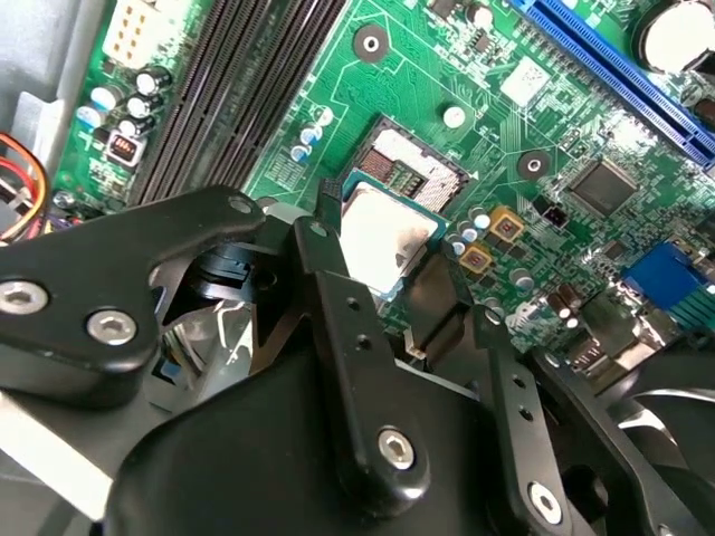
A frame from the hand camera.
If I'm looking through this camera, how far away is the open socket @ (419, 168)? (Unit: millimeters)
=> 168 millimeters
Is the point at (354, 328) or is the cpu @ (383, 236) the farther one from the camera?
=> the cpu @ (383, 236)
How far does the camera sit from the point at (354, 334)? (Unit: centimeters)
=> 8.0 centimeters
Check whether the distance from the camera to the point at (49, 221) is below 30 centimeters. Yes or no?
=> yes
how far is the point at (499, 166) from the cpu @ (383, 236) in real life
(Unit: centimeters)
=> 5.6 centimeters
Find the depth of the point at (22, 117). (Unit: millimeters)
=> 170 millimeters
